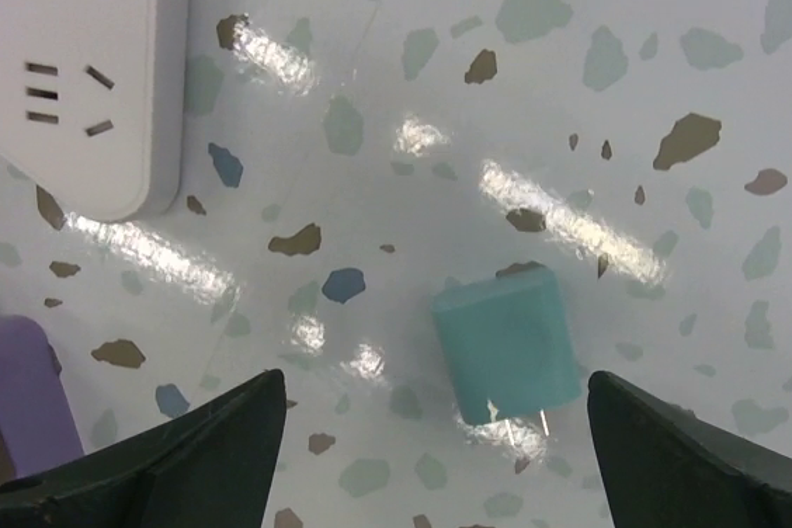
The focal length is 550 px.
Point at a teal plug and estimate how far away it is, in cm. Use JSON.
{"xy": [503, 325], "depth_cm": 17.4}
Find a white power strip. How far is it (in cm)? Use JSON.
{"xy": [82, 49], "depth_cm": 14.9}
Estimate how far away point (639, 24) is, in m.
0.178
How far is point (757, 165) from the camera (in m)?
0.189
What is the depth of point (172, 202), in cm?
19.0
